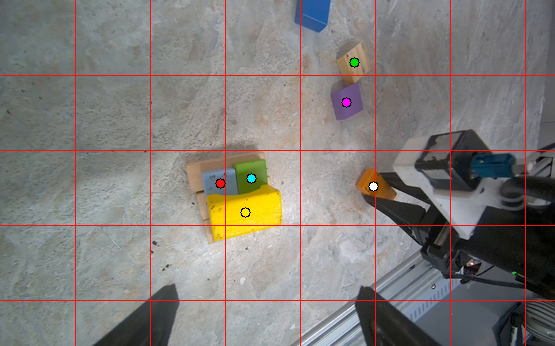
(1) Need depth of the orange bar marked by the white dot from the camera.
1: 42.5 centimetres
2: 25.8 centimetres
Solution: 2
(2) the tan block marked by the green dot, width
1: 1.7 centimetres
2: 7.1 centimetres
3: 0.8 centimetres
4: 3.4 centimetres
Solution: 4
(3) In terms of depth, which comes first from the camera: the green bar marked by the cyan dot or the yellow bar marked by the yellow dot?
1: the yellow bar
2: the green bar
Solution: 1
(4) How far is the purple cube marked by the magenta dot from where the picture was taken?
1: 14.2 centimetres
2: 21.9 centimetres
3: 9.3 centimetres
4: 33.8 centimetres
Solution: 2
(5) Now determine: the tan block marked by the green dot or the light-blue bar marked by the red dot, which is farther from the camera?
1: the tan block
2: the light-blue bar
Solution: 1
